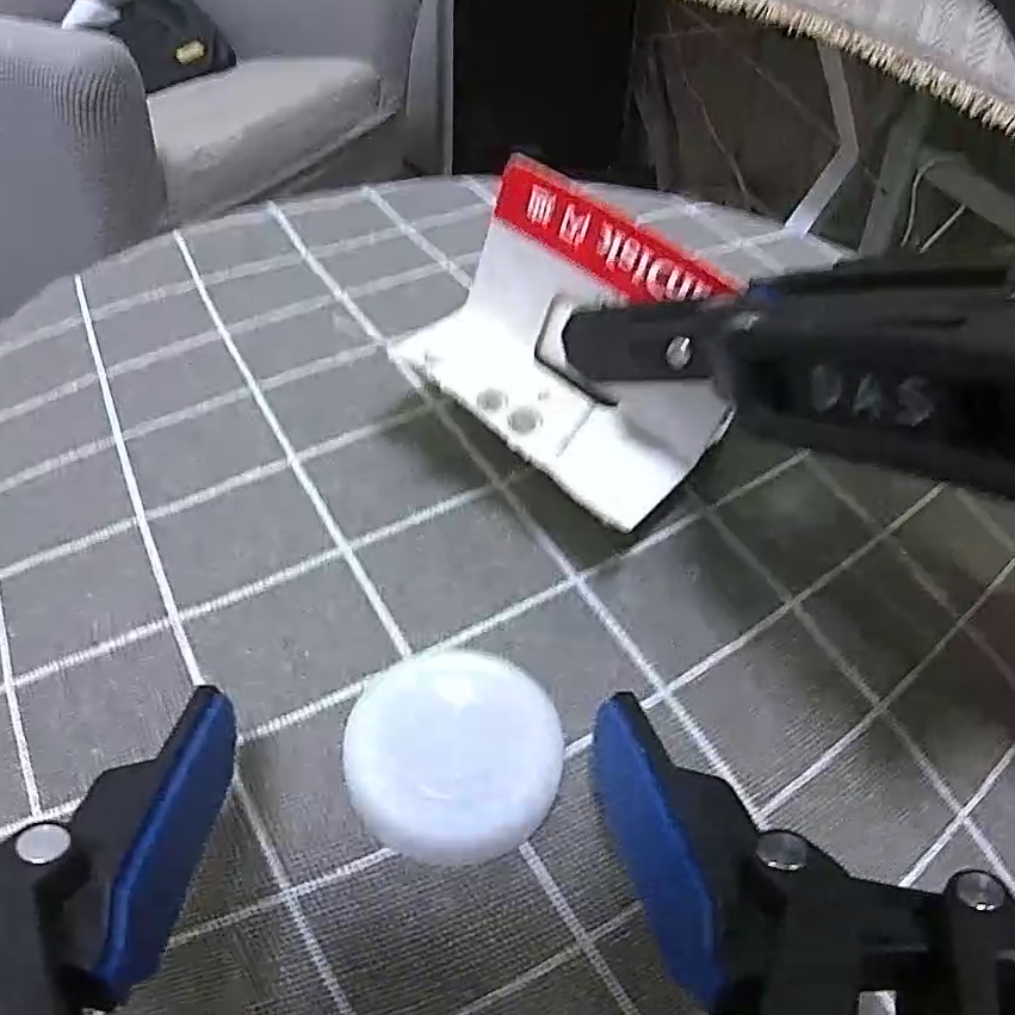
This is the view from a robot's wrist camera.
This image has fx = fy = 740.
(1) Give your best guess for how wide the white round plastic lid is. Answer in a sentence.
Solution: The white round plastic lid is approximately 1.5 in in width.
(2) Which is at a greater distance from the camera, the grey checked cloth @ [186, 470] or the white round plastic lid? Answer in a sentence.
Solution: In this photo, of the grey checked cloth @ [186, 470] and the white round plastic lid, the more distant one is the grey checked cloth.
